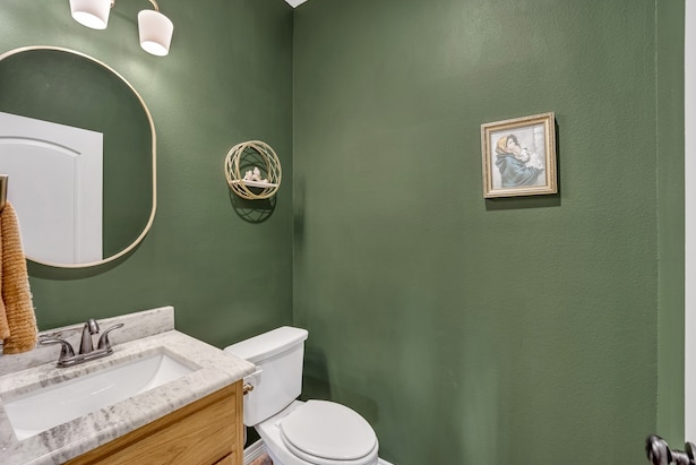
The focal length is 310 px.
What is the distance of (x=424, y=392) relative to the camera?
5.00 feet

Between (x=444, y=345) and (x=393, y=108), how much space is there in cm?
120

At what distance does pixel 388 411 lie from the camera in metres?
1.64

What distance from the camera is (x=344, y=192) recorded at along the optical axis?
175 cm

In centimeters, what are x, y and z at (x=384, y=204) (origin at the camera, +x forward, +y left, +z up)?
(162, -19, 15)

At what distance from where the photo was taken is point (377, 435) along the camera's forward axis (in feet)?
5.53

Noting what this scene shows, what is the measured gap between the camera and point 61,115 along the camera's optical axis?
1.08 m

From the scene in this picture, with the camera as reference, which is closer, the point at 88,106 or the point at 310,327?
the point at 88,106

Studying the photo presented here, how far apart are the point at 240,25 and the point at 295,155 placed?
2.40 feet

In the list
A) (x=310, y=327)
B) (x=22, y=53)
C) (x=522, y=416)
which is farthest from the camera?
(x=310, y=327)

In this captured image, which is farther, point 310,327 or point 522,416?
point 310,327

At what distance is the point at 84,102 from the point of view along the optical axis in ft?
3.69

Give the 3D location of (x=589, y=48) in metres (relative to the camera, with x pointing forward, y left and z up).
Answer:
(1.15, -0.88, 0.68)

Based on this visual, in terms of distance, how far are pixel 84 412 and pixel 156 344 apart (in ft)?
0.91

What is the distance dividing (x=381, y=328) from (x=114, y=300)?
120 cm

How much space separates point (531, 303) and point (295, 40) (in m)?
1.96

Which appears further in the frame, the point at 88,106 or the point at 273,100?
the point at 273,100

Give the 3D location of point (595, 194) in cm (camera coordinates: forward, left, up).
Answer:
(115, -91, 14)

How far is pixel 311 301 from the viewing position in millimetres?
1889

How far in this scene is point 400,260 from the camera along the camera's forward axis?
1.59m

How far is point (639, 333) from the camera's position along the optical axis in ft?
3.59

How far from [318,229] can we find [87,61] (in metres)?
1.23

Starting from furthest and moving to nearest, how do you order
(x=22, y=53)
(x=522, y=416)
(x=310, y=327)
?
(x=310, y=327), (x=522, y=416), (x=22, y=53)
